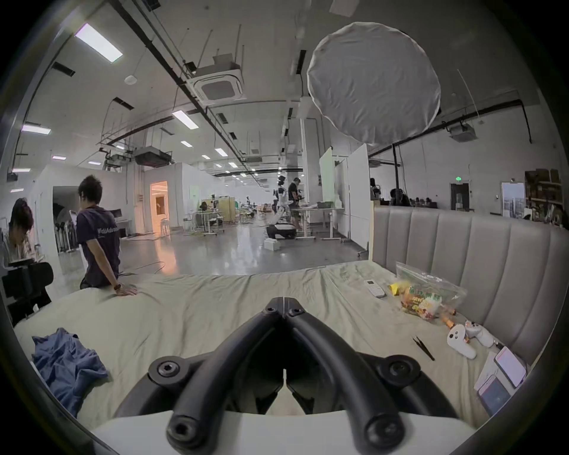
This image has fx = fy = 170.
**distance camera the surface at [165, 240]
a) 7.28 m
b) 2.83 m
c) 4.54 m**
c

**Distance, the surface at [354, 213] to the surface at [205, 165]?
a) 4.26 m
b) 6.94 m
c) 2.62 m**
b

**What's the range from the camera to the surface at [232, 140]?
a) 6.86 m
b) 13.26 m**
a

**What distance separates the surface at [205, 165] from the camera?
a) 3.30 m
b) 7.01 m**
b

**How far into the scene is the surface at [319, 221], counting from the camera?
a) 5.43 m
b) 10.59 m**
a

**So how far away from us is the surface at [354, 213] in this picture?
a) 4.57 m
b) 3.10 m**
b

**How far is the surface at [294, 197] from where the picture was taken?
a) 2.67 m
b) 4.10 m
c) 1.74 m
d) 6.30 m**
b

